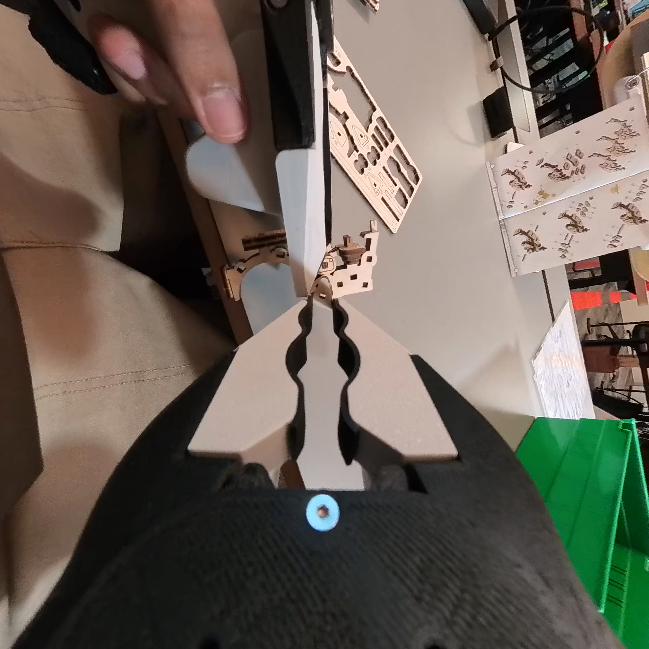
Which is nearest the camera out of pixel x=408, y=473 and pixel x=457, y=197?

Measured from the camera, the closer of pixel x=408, y=473 and pixel x=457, y=197 is pixel x=408, y=473.

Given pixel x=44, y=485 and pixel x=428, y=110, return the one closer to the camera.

In this photo, of pixel x=44, y=485 and pixel x=428, y=110, the one closer to the camera is pixel x=44, y=485.

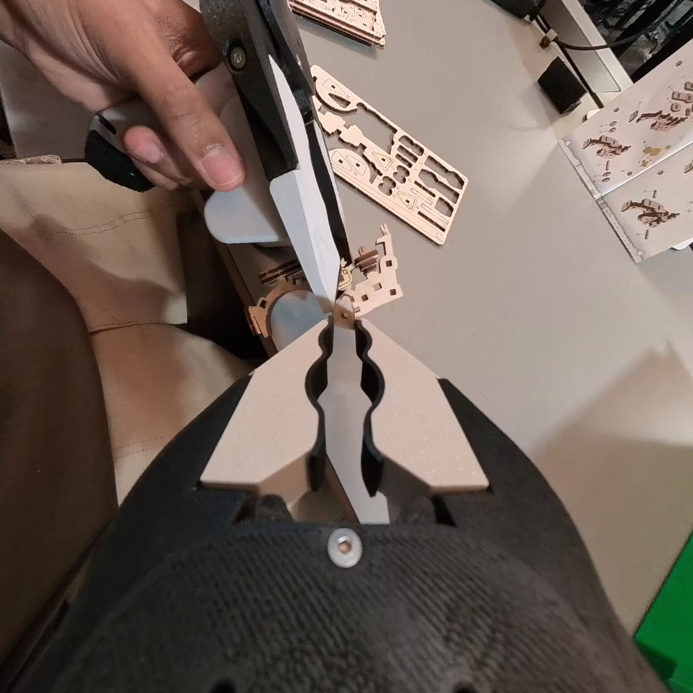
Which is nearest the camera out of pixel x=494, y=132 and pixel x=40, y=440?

Measured from the camera, the closer of pixel x=494, y=132 and pixel x=40, y=440 is pixel x=40, y=440.

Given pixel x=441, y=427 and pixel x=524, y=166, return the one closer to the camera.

In this photo, of pixel x=441, y=427 and pixel x=524, y=166, the one closer to the camera is pixel x=441, y=427.

